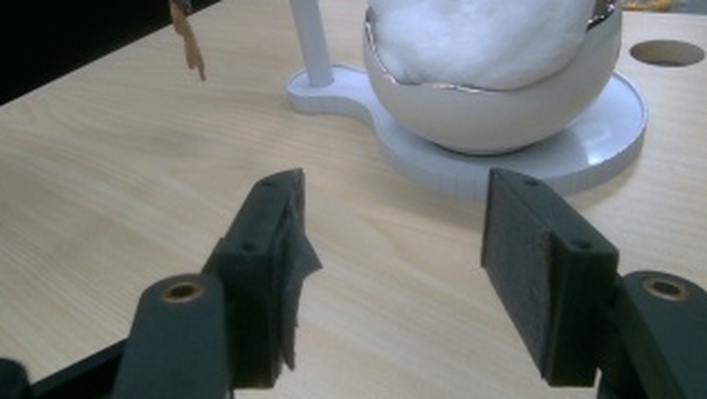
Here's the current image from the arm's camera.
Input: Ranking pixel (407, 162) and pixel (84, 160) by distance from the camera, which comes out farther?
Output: pixel (84, 160)
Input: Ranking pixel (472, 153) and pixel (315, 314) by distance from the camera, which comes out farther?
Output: pixel (472, 153)
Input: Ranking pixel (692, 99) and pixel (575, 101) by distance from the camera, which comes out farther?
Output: pixel (692, 99)
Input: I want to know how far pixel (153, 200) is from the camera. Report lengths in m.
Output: 0.317 meters
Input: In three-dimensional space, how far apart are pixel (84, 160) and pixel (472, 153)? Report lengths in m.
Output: 0.293 meters
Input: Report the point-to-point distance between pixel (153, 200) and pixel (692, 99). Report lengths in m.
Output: 0.357 meters
